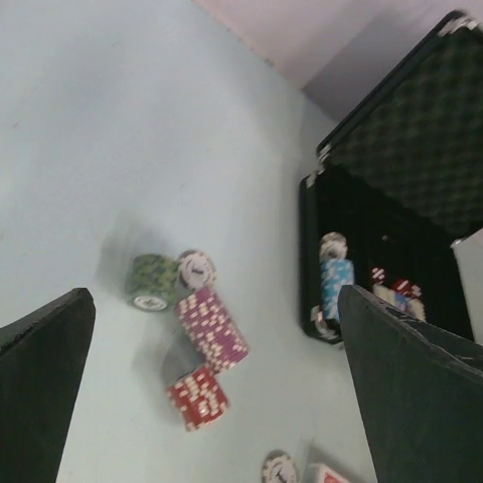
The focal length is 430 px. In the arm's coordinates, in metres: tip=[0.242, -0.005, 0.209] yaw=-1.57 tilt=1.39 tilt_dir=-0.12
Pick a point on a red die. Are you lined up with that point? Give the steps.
Red die: pixel (198, 399)
Where the gripper would land if lowered vertically: (55, 381)
Offset right in the image: about 0.097 m
Offset up in the image: about -0.010 m
Image right, in the arm's axes = (cos(yaw), sin(yaw)) = (cos(-1.57), sin(-1.57)) = (0.001, -1.000)
Image up, in the arm's axes = (-sin(yaw), cos(yaw)) = (1.000, 0.001)
Move = offset right * image right + offset up * image up = 0.097 * (0.001, -1.000) + (-0.010) * (1.000, 0.001) = (-0.010, -0.097) m
Target = tip + move = (0.242, -0.005) + (-0.010, -0.097) = (0.232, -0.102) m
Length of the move = sqrt((-0.010)^2 + (-0.097)^2) = 0.098 m
Lined up (within 0.02 m)? 0.098 >= 0.02, so no
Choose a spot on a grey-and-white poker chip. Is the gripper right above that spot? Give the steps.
Grey-and-white poker chip: pixel (279, 465)
Where the gripper would land if lowered vertically: (55, 381)
Offset right in the image: about 0.201 m
Offset up in the image: about -0.055 m
Image right, in the arm's axes = (cos(yaw), sin(yaw)) = (cos(-1.57), sin(-1.57)) = (0.001, -1.000)
Image up, in the arm's axes = (-sin(yaw), cos(yaw)) = (1.000, 0.001)
Move = offset right * image right + offset up * image up = 0.201 * (0.001, -1.000) + (-0.055) * (1.000, 0.001) = (-0.055, -0.201) m
Target = tip + move = (0.242, -0.005) + (-0.055, -0.201) = (0.187, -0.206) m
Length of the move = sqrt((-0.055)^2 + (-0.201)^2) = 0.208 m
Lined up (within 0.02 m)? 0.208 >= 0.02, so no
